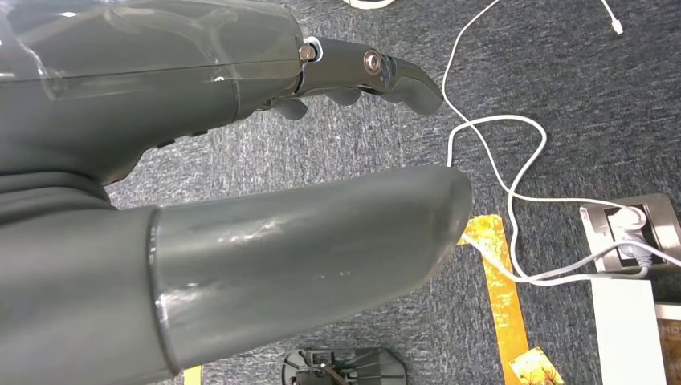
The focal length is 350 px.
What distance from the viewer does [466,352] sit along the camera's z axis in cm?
62.4

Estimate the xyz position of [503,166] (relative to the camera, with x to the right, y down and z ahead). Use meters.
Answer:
(0.318, -0.059, 0.685)

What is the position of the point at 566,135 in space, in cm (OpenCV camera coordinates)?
(42.7, -11.7, 65.8)

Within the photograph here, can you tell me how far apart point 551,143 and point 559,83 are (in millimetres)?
130

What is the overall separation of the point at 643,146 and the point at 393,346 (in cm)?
58.2

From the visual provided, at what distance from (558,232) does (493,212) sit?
11.4 cm

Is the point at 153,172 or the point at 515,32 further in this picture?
the point at 153,172

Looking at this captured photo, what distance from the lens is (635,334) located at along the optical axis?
0.47 metres

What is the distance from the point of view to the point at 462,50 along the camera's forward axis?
2.575 ft

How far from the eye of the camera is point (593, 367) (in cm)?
55.1

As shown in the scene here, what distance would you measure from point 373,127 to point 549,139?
0.37m

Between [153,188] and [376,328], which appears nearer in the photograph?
[376,328]

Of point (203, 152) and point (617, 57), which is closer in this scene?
point (617, 57)

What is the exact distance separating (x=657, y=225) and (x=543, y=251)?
0.17 meters

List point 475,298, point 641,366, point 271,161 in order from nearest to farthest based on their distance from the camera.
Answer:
1. point 641,366
2. point 475,298
3. point 271,161

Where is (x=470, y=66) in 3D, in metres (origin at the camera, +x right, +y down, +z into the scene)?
(0.282, -0.288, 0.769)

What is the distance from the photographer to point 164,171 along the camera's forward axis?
1.05 m

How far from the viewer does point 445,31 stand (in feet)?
2.67

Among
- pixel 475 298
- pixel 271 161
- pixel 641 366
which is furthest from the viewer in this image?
pixel 271 161

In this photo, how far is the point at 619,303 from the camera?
0.50 metres

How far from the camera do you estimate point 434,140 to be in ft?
2.48

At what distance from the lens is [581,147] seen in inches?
25.30

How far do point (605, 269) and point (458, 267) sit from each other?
0.24m
